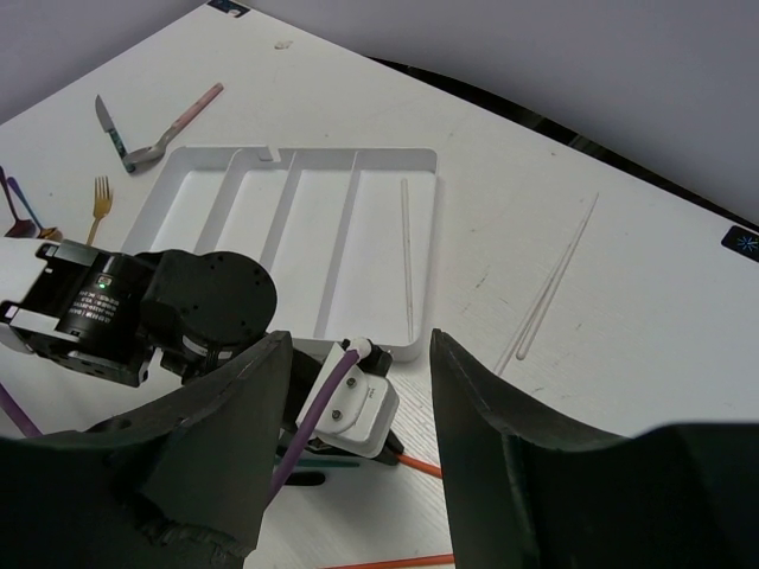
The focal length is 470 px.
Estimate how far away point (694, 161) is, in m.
0.524
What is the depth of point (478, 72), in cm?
66.7
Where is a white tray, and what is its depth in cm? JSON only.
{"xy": [312, 212], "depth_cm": 57.3}
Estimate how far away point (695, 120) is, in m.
0.494
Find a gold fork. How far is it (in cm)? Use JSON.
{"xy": [103, 196], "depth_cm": 64.6}
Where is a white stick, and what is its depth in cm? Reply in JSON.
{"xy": [404, 183], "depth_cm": 57.8}
